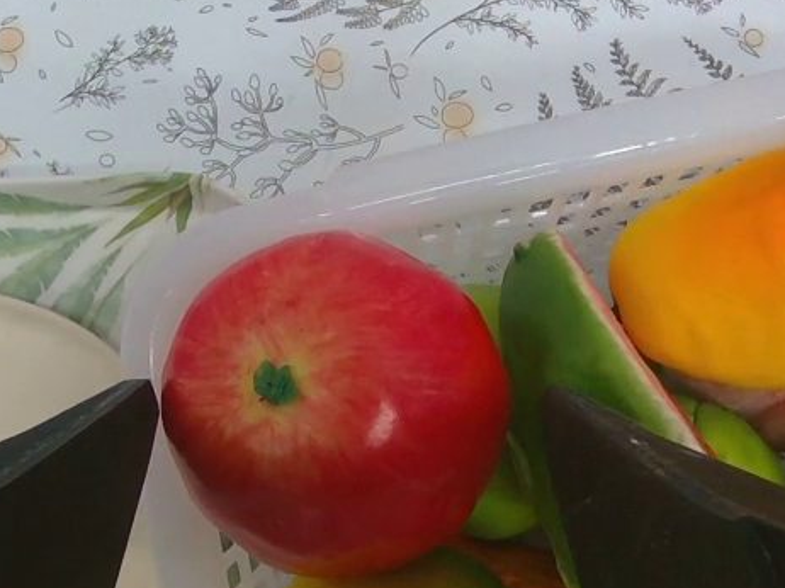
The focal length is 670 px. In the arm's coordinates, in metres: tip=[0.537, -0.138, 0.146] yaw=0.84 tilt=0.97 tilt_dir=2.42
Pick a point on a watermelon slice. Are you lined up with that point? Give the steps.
Watermelon slice: at (563, 339)
Spot straight below the gripper: (345, 401)
Error right in the picture: about 0.050 m
Error up in the picture: about 0.014 m
Picture right, in the arm's axes = (cos(yaw), sin(yaw)) = (cos(0.84), sin(0.84)) = (0.667, 0.745)
Picture up, in the arm's axes = (-sin(yaw), cos(yaw)) = (-0.745, 0.667)
Move = error right * picture right + error up * picture up = 0.050 * (0.667, 0.745) + 0.014 * (-0.745, 0.667) = (0.023, 0.047) m
New position = tip + move = (0.537, -0.138) + (0.023, 0.047) = (0.560, -0.091) m
Length of the move = sqrt(0.023^2 + 0.047^2) = 0.052 m
Lined up (within 0.02 m)? 0.052 >= 0.02, so no
